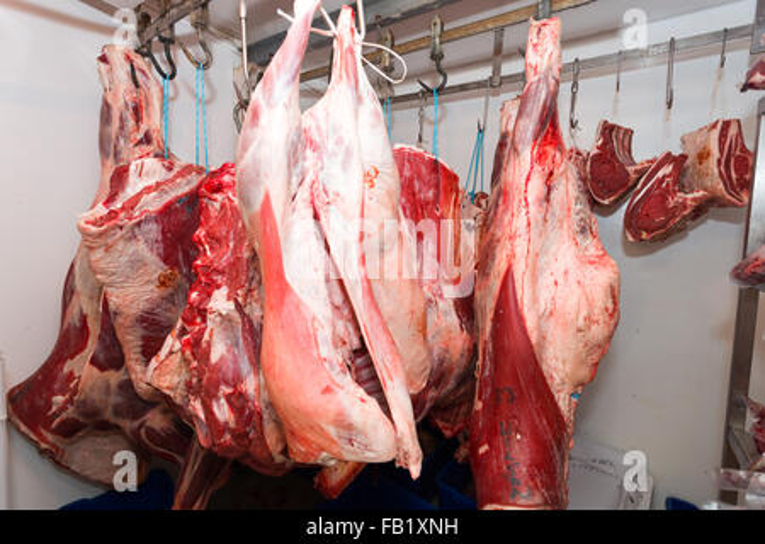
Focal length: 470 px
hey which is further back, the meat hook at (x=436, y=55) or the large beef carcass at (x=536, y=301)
Comparing how far the meat hook at (x=436, y=55) and the large beef carcass at (x=536, y=301) are from the camera, the farther is the meat hook.
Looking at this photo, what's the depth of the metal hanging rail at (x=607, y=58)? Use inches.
The depth of the metal hanging rail at (x=607, y=58) is 42.9 in.
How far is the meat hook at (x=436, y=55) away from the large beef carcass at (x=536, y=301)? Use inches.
Measured in 3D, the distance from the meat hook at (x=436, y=55) to the large beef carcass at (x=536, y=301) is 22.2 in.
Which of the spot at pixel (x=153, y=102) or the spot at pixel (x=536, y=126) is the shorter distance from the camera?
For the spot at pixel (x=153, y=102) versus the spot at pixel (x=536, y=126), closer to the camera is the spot at pixel (x=536, y=126).
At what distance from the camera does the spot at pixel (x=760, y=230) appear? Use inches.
The depth of the spot at pixel (x=760, y=230) is 31.1 in.
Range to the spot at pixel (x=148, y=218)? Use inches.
The distance from the camera to the spot at pixel (x=148, y=218) is 35.3 in.
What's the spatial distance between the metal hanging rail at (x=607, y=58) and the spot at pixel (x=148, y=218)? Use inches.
The distance of the metal hanging rail at (x=607, y=58) from the spot at pixel (x=148, y=218) is about 42.2 in.
